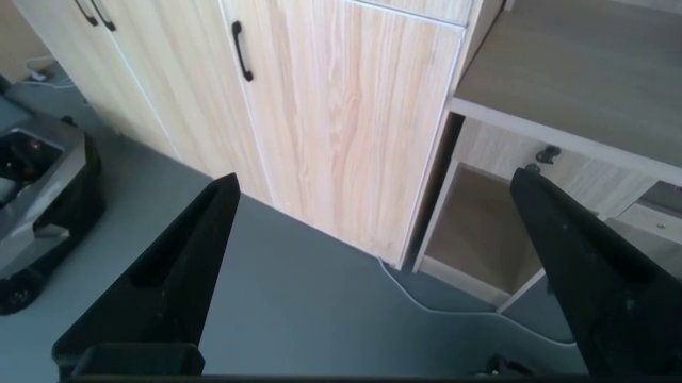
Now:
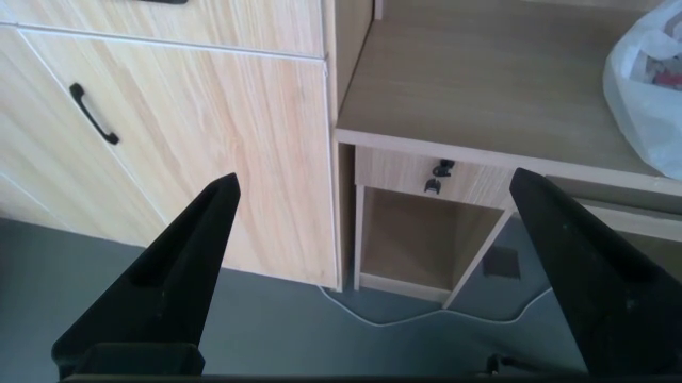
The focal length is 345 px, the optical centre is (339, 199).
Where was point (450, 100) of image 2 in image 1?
[568, 93]
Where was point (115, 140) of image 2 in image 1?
[250, 78]
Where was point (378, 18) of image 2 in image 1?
[508, 9]
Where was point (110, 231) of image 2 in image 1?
[211, 165]
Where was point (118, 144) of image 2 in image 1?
[251, 82]
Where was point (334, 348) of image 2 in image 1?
[381, 318]
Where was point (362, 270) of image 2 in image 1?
[427, 253]
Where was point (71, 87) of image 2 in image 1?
[233, 24]
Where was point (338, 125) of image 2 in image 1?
[455, 94]
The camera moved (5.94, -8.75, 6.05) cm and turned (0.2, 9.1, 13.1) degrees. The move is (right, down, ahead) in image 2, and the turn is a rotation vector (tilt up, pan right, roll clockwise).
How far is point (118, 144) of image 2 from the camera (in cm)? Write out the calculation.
Match in image 1: (251, 82)
Lens distortion: small
Without the rotation = (251, 82) rotated by (-0.2, -9.1, -13.1) degrees = (164, 107)
Shift in x = 164 − 118 = 46 px
Pixels from centre = 164 − 339 = -175 px
Depth = (focal length × move right − pixels from centre × move ahead) ÷ shift = (345 × 5.94 − (-175) × 6.05) ÷ 46 = (2049.3 − (-1058.75)) ÷ 46 = 3108.05 ÷ 46 = 67.6 cm
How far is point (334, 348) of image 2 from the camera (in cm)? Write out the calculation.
Match in image 1: (381, 318)
Lens distortion: small
Without the rotation = (381, 318) rotated by (-0.2, -9.1, -13.1) degrees = (352, 312)
Shift in y = 312 − 348 = -36 px
Pixels from centre = 312 − 199 = 113 px
Depth = (focal length × move down − pixels from centre × move ahead) ÷ shift = (345 × (-8.75) − 113 × 6.05) ÷ (-36) = (-3018.75 − 683.65) ÷ (-36) = -3702.4 ÷ (-36) = 102.8 cm
